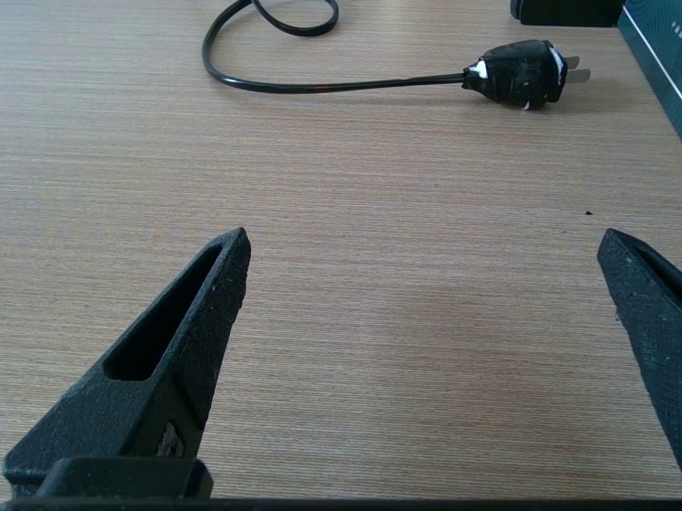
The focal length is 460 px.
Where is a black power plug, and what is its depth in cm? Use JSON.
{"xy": [521, 72], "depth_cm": 21.2}
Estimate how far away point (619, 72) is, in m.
0.248
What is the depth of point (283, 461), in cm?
11.7
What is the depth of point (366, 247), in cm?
16.5
